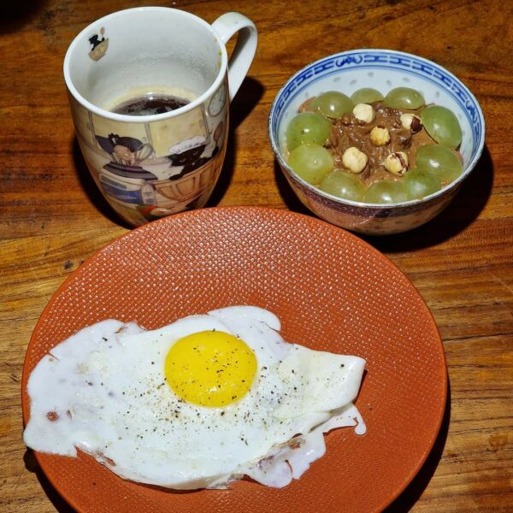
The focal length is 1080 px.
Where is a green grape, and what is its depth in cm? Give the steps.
Position in the image: (307, 130)
Endpoints: (285, 137), (329, 122)
Size in the image = √((329 − 285)² + (137 − 122)²) = 46 px
Real size ≈ 2.5 cm
Distance = focal length × real size ÷ size in the image = 1080 × 2.5 ÷ 46 = 58.7 cm
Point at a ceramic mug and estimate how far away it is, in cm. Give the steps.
Position in the image: (168, 137)
Endpoints: (134, 224), (172, 8)
Size in the image = √((172 − 134)² + (224 − 8)²) = 219 px
Real size ≈ 11.5 cm
Distance = focal length × real size ÷ size in the image = 1080 × 11.5 ÷ 219 = 56.7 cm
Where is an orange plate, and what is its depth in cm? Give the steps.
Position in the image: (309, 316)
Endpoints: (56, 292), (443, 395)
Size in the image = √((443 − 56)² + (395 − 292)²) = 400 px
Real size ≈ 20.6 cm
Distance = focal length × real size ÷ size in the image = 1080 × 20.6 ÷ 400 = 55.6 cm
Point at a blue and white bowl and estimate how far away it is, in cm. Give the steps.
Position in the image: (381, 80)
Endpoints: (272, 108), (480, 152)
Size in the image = √((480 − 272)² + (152 − 108)²) = 213 px
Real size ≈ 12.0 cm
Distance = focal length × real size ÷ size in the image = 1080 × 12.0 ÷ 213 = 60.8 cm
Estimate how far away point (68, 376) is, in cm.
52.8
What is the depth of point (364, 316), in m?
0.553
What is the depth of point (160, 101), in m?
0.590
